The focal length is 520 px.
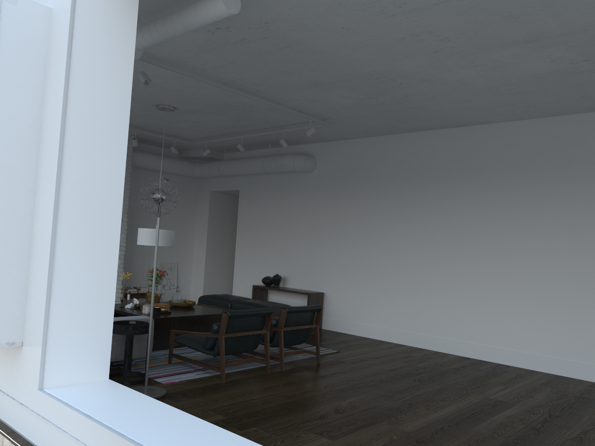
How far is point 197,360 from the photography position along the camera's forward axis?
19.1ft

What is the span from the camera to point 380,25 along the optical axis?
4253 mm

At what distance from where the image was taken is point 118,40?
9.06 feet

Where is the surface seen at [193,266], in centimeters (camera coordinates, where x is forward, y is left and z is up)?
(1126, 228, -95)

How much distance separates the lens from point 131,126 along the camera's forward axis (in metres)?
8.74

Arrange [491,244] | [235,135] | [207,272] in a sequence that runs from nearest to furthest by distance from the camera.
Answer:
1. [491,244]
2. [235,135]
3. [207,272]

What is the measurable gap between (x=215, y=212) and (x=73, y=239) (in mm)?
8634

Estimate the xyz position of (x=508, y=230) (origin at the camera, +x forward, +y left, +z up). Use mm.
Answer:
(6827, -2798, -96)

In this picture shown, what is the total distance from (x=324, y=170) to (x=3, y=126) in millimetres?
6093

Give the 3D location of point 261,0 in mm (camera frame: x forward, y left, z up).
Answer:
(3939, 278, 1704)

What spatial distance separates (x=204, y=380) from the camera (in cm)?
503

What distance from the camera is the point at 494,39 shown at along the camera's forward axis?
4373 mm

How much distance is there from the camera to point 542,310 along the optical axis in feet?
21.2

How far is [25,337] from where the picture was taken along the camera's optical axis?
351cm

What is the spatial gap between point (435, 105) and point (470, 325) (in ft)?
9.88

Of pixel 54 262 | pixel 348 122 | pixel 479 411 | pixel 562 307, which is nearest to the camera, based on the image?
pixel 54 262

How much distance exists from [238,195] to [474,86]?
22.2 feet

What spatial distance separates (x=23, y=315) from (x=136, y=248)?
269 inches

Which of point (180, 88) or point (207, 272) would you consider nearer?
point (180, 88)

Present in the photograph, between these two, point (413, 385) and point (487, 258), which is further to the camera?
point (487, 258)

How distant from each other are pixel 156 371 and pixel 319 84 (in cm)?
358

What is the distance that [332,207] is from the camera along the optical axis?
882 centimetres

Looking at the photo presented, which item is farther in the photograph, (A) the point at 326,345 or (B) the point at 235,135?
(B) the point at 235,135
